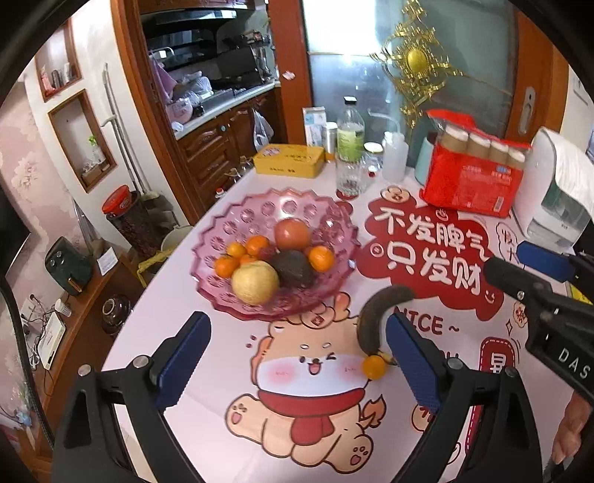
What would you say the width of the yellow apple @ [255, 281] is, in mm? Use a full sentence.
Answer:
The real-world width of the yellow apple @ [255, 281] is close to 65 mm.
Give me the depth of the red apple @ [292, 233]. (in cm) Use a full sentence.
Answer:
The red apple @ [292, 233] sits 37.8 cm from the camera.
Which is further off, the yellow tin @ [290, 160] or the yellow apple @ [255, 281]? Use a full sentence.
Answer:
Seen from the camera, of the yellow tin @ [290, 160] and the yellow apple @ [255, 281] the further one is the yellow tin.
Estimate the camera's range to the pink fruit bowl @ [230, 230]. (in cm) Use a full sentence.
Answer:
From where the picture was taken, the pink fruit bowl @ [230, 230] is about 42.5 cm away.
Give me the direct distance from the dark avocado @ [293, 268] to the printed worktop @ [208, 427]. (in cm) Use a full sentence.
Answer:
Going straight from the dark avocado @ [293, 268] to the printed worktop @ [208, 427] covers 27.6 cm.
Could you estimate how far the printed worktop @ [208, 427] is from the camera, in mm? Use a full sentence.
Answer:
The printed worktop @ [208, 427] lies at roughly 238 mm from the camera.
